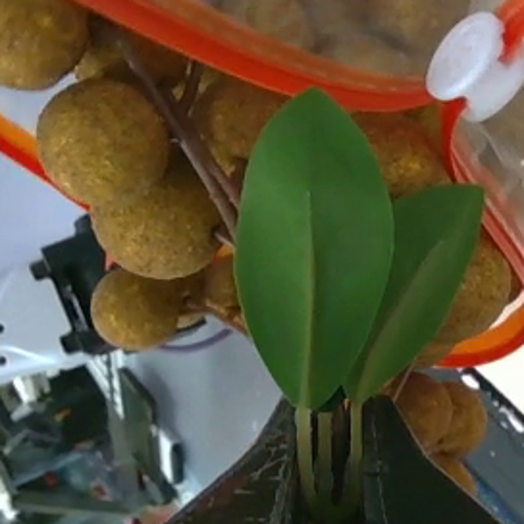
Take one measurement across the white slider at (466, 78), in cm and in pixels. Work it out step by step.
Physical span ≈ 1.6 cm
Opposite edges: (444, 101), (504, 41)
Span in pixels = √((504 − 444)² + (101 − 41)²) = 85 px
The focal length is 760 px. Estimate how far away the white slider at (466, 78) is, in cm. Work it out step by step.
Depth = focal length × physical span / span in pixels = 760 × 1.6 / 85 = 14.3 cm
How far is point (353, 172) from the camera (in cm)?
11.3
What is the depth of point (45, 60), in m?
0.120
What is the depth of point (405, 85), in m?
0.137
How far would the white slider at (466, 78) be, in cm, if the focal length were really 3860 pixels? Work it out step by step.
Depth = focal length × physical span / span in pixels = 3860 × 1.6 / 85 = 72.7 cm
